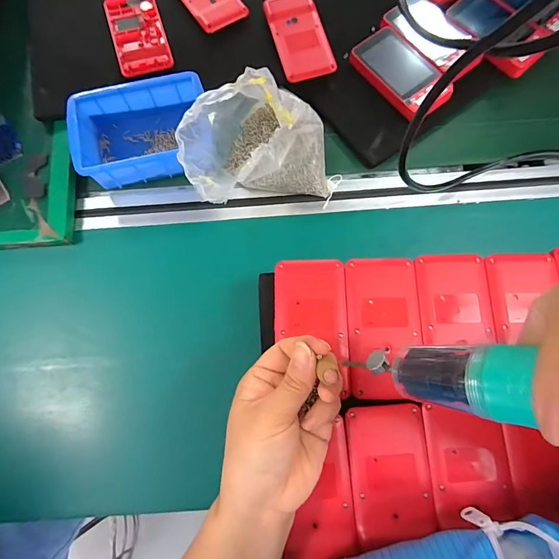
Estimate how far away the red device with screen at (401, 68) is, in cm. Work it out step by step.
Endpoints: (365, 38), (437, 108)
Real size: about 11.7 cm
Size in the image = sqrt((437 - 365)^2 + (108 - 38)^2) = 100 px
Focal length: about 370 px
Depth = focal length * real size / size in the image = 370 * 11.7 / 100 = 43.3 cm
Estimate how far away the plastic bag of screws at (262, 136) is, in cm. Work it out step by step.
Endpoints: (175, 136), (324, 136)
Real size: about 15.1 cm
Size in the image = 324 - 175 = 149 px
Depth = focal length * real size / size in the image = 370 * 15.1 / 149 = 37.5 cm
